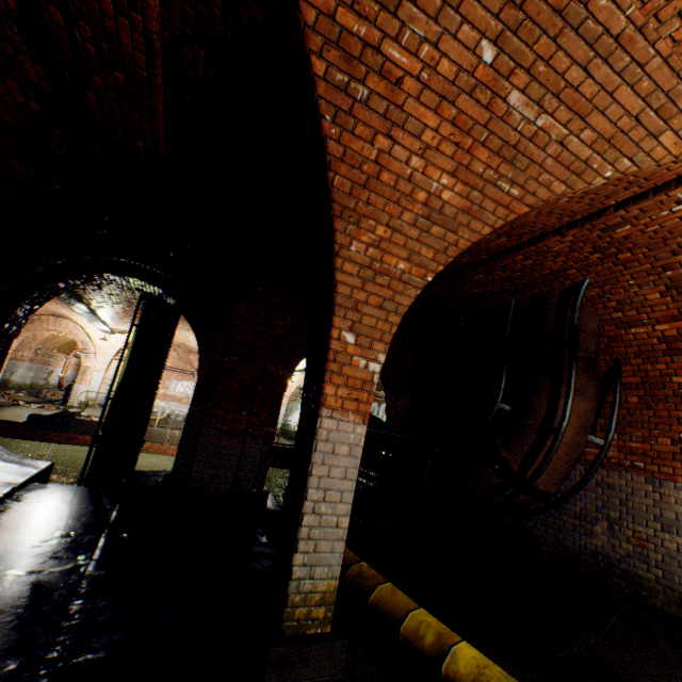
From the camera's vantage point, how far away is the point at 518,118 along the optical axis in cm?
249

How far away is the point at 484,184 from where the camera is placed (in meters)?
2.81

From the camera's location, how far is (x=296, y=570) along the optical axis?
2.56 metres

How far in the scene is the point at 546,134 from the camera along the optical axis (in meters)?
2.58

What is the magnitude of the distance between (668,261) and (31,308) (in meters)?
9.69

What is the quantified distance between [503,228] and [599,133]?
123 cm

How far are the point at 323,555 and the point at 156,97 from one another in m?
4.14

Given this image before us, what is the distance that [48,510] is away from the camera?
5613 mm

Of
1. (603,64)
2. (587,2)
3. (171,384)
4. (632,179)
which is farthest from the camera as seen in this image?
(171,384)

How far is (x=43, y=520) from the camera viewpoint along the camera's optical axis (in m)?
5.23

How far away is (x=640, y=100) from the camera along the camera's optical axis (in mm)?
2395

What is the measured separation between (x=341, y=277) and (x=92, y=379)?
20460mm

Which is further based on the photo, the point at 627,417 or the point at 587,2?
the point at 627,417

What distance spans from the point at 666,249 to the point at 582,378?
1835 millimetres

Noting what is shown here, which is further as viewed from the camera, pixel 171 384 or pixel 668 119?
pixel 171 384

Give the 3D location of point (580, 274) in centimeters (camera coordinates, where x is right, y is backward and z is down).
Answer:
(329, -469, -92)

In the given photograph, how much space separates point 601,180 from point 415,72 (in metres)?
1.89

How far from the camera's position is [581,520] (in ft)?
17.4

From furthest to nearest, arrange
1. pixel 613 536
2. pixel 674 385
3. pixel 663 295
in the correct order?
1. pixel 613 536
2. pixel 674 385
3. pixel 663 295

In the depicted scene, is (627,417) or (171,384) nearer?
(627,417)

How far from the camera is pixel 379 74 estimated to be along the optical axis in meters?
2.22

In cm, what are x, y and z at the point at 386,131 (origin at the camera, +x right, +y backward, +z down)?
(33, -245, -150)

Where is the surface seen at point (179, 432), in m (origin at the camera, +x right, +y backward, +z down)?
(-8.47, -17.89, 4.78)
